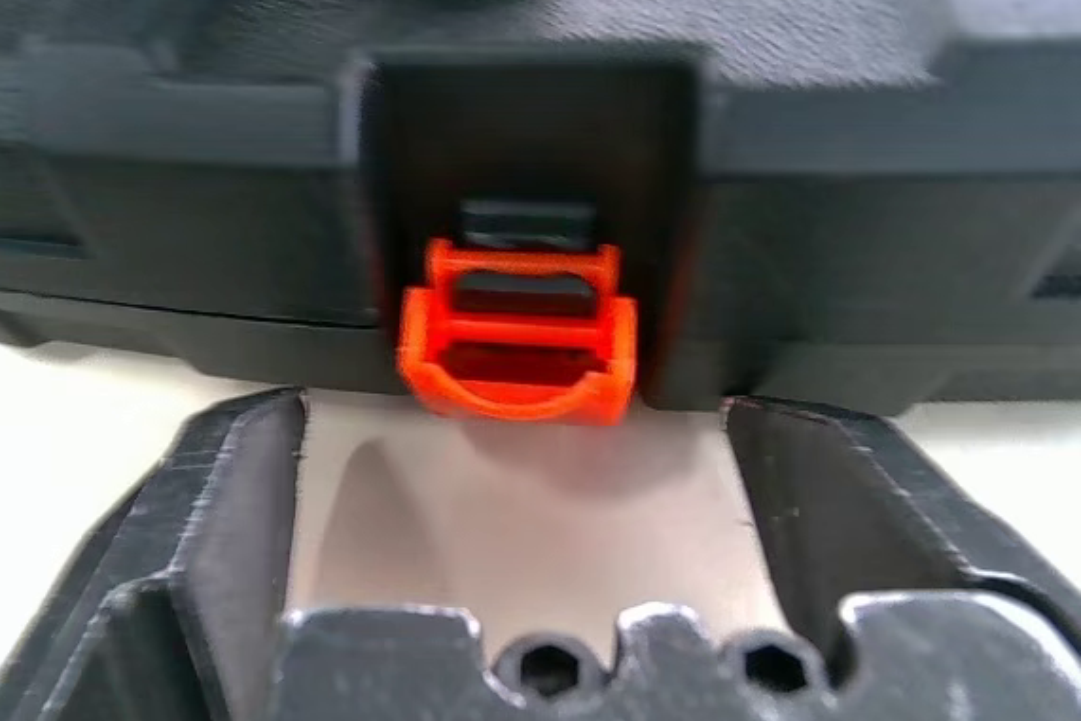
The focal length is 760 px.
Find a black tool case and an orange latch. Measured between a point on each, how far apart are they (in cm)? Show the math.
Black tool case: at (195, 150), depth ~ 8.1 cm
Orange latch: at (523, 362), depth ~ 9.9 cm
Gap in the image plane ~ 4.3 cm
Depth gap = 9.9 - 8.1 = 1.8 cm
Distance = sqrt(gap in the image plane**2 + depth gap**2) = sqrt(4.3**2 + 1.8**2) = 4.7 cm
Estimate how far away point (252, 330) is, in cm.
10.4
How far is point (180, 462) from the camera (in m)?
0.07
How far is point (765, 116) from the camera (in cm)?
7.3
